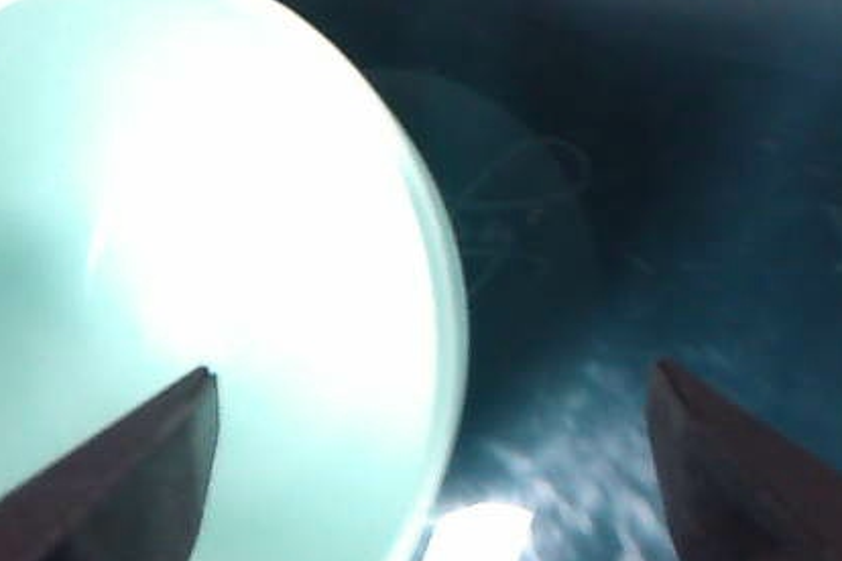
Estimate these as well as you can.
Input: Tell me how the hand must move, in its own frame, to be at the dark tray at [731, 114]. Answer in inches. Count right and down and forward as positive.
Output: +2.1, -0.9, +2.2
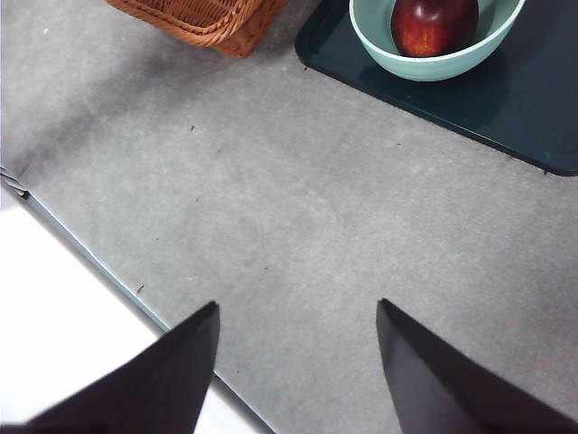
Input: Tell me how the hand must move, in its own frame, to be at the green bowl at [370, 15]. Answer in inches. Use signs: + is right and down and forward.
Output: +2.3, -4.0, +9.9
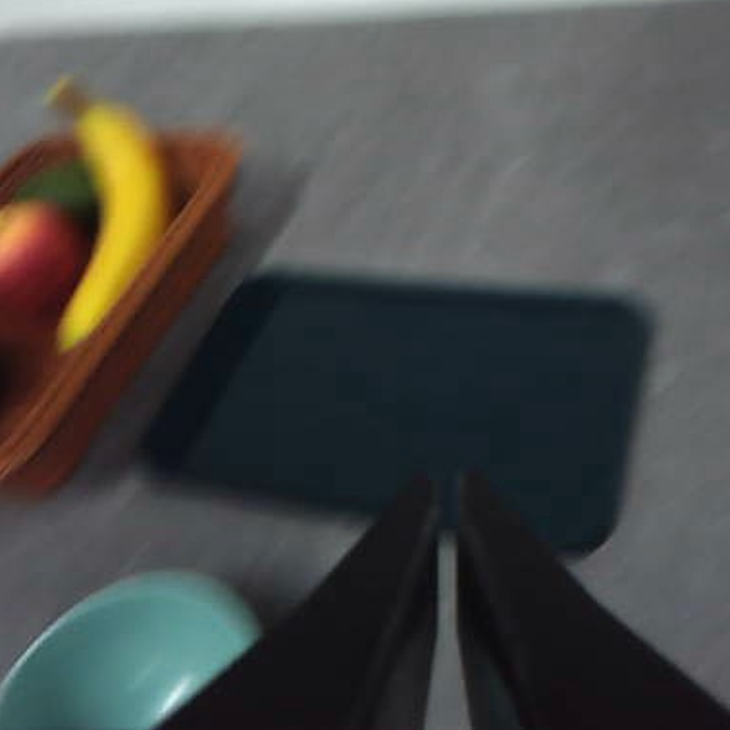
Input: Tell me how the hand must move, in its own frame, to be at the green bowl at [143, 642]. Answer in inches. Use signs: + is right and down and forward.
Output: -5.3, +8.5, +8.0
